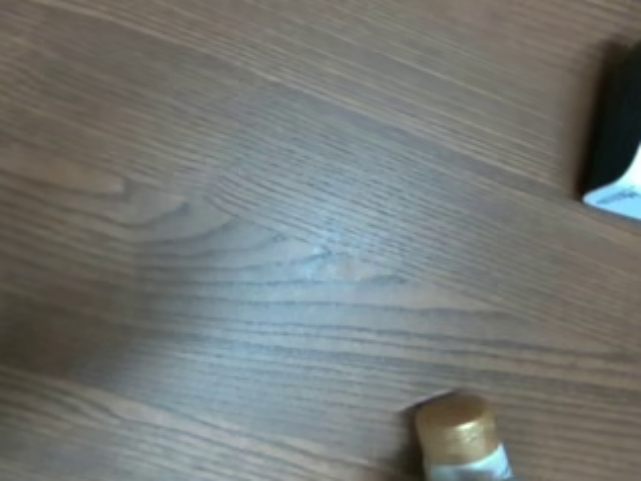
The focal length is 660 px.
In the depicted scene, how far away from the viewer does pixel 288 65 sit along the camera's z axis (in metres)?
0.412

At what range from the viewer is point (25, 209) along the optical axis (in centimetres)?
37.2

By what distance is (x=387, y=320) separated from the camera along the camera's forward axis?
0.424 m

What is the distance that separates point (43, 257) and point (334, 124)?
19.3 cm

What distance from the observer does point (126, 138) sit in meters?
0.387

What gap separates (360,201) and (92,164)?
0.165m

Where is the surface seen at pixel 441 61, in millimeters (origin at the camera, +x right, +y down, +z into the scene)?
(80, -118, 438)

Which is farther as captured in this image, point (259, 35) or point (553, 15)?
point (553, 15)

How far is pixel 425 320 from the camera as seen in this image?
431mm

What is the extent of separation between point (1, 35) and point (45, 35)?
0.079 ft

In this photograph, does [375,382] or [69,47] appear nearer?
[69,47]

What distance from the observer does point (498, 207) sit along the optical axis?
44.6cm

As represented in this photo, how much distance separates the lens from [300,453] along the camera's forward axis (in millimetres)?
408

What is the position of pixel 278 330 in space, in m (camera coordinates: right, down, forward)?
(-0.027, 0.056, 0.406)

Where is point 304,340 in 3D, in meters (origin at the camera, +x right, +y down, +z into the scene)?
(-0.010, 0.063, 0.410)

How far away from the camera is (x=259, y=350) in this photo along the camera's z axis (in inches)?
15.88

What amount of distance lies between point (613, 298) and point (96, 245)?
35.1 cm

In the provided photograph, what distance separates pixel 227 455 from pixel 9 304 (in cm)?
15.6

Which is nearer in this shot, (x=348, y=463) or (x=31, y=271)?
(x=31, y=271)

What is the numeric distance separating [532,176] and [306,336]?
190 mm

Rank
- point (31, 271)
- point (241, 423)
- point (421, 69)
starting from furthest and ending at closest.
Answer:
point (421, 69) > point (241, 423) > point (31, 271)

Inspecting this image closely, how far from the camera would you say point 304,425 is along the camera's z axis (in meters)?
0.409

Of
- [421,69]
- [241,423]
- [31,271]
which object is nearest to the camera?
[31,271]
